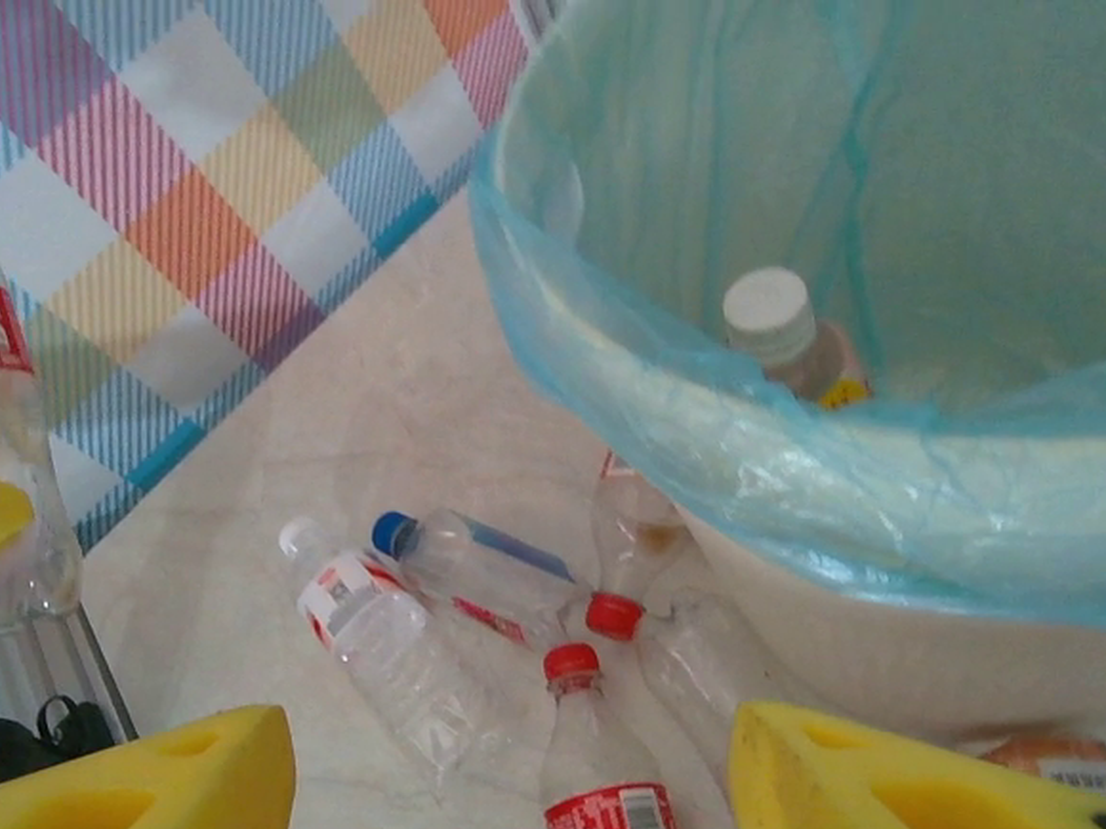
To guard the white-capped bottle near (803, 353) against a sideways collision with the red cap near (613, 614), on which side of the white-capped bottle near (803, 353) should a bumper go, right or left?
Options: left | right

left

To touch the red cap near (613, 614), would the camera have to travel farther than the white cap near (769, 315) is from it?
Options: no | yes

yes

Imagine showing someone this image flipped left-to-right; which object would they see farther right, the white-capped bottle near (803, 353) or the red cap near (613, 614)?
Options: the white-capped bottle | the red cap

the red cap

If your eyes travel down the frame, which of the red cap near (613, 614) or the white cap near (769, 315) is the final one they meet?
Options: the red cap | the white cap

the red cap

If the camera wanted to lean toward the white cap near (769, 315), which way would it lean, right or left?
Options: left | right

right

Reading the image from its top edge downward, does the red cap near (613, 614) come before the white cap near (769, 315)?
Options: no | yes

no

